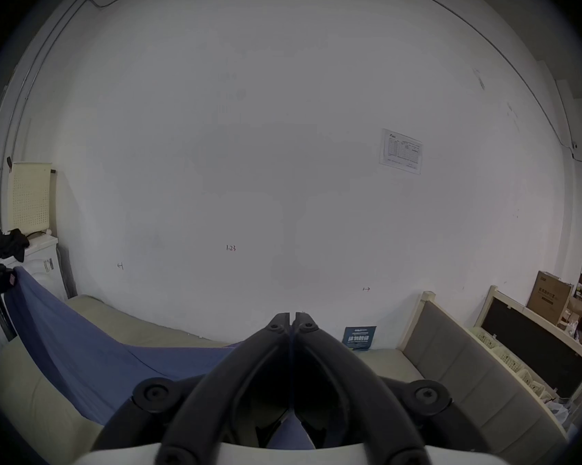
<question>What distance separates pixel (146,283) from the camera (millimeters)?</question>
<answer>774mm</answer>
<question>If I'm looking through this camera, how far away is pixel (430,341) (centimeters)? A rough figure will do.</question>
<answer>63cm</answer>
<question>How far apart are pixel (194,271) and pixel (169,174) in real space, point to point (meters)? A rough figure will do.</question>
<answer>0.43m</answer>
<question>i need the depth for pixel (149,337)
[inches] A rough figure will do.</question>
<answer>26in</answer>
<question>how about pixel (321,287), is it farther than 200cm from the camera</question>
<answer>No</answer>
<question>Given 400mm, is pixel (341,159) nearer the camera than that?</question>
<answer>No</answer>
